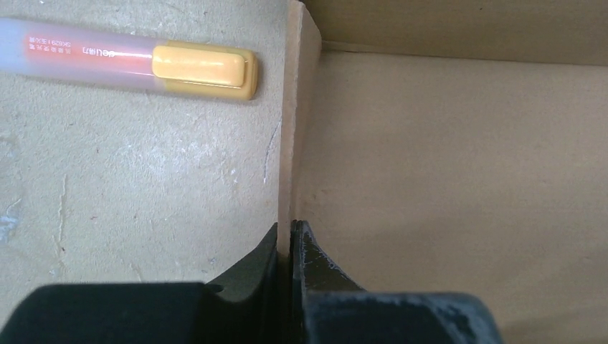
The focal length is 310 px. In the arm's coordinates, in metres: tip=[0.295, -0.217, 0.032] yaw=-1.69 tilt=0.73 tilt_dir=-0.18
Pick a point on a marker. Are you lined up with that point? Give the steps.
Marker: at (49, 50)
Spot straight below the gripper: (291, 214)
Gap right in the image ~ -0.107 m
Gap up in the image ~ 0.080 m
Image right, in the arm's axes = (cos(yaw), sin(yaw)) = (cos(-1.69), sin(-1.69)) = (-0.119, -0.993)
Image up, in the arm's axes = (-sin(yaw), cos(yaw)) = (0.993, -0.119)
Move = gap right * image right + gap up * image up = -0.107 * (-0.119, -0.993) + 0.080 * (0.993, -0.119) = (0.092, 0.097) m
Goal = tip + move = (0.295, -0.217) + (0.092, 0.097) = (0.387, -0.120) m
Length of the move = sqrt(0.092**2 + 0.097**2) = 0.134 m
Lined up (within 0.02 m)? 0.134 >= 0.02, so no
